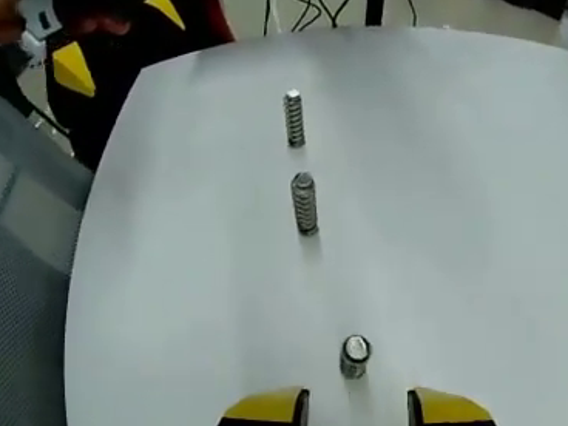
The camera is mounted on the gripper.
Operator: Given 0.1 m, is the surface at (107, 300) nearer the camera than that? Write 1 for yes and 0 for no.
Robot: 0
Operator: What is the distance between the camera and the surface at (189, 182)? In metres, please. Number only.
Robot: 0.302
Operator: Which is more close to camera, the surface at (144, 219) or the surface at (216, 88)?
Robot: surface at (144, 219)
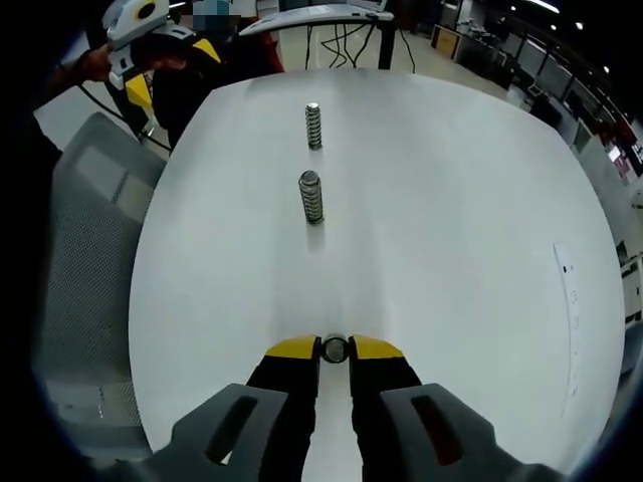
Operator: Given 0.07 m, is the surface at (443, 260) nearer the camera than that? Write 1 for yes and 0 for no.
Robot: 0
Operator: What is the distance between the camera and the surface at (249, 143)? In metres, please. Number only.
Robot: 0.239
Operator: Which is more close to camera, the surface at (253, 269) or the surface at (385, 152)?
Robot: surface at (253, 269)
